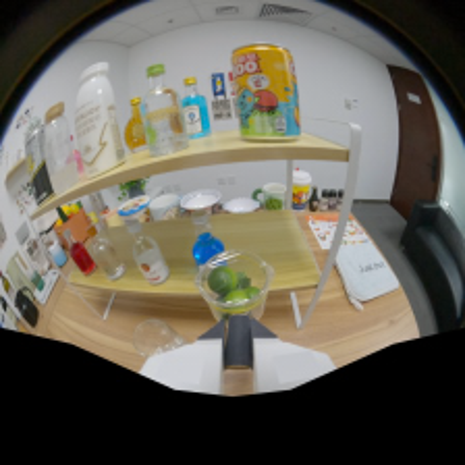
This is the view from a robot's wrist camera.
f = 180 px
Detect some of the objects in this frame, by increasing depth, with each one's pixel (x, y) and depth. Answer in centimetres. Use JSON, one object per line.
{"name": "clear glass bottle", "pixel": [165, 121], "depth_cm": 12.3}
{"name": "clear glass bottle", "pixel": [196, 111], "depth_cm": 19.6}
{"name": "round blue bottle", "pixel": [206, 245], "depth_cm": 20.8}
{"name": "clear glass bottle", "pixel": [148, 256], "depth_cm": 21.1}
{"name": "clear glass bottle", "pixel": [102, 250], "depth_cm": 22.3}
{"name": "clear glass bottle", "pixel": [135, 142], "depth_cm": 22.3}
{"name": "clear drinking glass", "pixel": [154, 337], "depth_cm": 23.7}
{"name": "red liquid bottle", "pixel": [79, 254], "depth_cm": 23.9}
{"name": "white fabric pouch", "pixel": [364, 272], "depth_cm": 36.5}
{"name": "white bowl", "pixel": [241, 204], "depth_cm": 67.0}

